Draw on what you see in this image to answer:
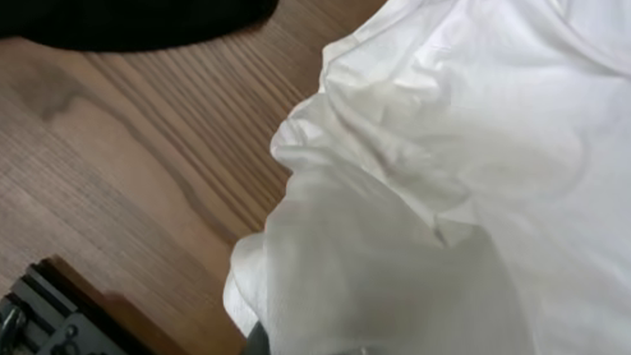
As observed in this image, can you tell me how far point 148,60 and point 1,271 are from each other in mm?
208

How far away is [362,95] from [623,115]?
7.23 inches

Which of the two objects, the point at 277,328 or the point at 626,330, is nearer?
the point at 277,328

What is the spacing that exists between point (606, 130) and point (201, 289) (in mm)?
320

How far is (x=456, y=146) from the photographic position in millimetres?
307

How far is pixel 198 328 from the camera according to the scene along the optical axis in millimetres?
320

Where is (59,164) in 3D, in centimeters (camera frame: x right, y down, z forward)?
(-20.1, -1.1, 31.2)

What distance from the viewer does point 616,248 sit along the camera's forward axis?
0.308m

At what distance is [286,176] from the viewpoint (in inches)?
12.45

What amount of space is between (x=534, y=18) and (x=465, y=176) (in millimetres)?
118

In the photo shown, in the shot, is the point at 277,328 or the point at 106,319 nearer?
the point at 277,328

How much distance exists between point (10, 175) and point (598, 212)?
445mm

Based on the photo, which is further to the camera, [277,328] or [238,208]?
[238,208]

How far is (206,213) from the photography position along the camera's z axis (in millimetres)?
316

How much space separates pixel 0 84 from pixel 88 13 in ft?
0.303

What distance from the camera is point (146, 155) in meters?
0.313

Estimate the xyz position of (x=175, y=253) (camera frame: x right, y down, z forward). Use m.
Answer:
(-0.110, 0.060, 0.317)

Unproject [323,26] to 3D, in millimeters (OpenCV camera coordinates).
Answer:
(5, -112, 313)

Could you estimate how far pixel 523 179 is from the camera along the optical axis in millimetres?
308

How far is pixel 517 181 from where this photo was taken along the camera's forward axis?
0.308 m

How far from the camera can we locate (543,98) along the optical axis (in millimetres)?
305
